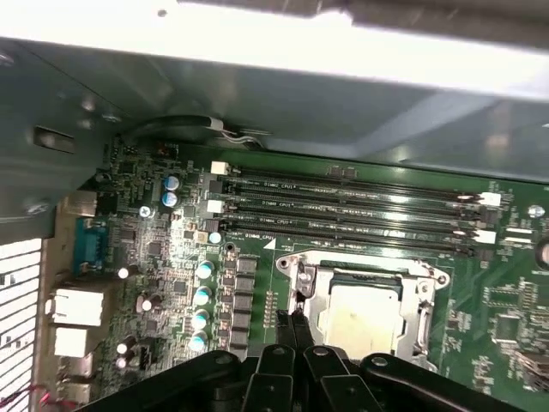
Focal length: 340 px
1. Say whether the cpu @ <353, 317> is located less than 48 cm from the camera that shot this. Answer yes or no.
Yes
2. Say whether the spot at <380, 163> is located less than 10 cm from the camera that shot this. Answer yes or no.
No
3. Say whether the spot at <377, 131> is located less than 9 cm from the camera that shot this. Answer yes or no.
No
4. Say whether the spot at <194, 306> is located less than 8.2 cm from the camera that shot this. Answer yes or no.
No
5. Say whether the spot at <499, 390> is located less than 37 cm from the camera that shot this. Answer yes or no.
Yes
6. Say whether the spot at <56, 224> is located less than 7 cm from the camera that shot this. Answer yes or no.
No
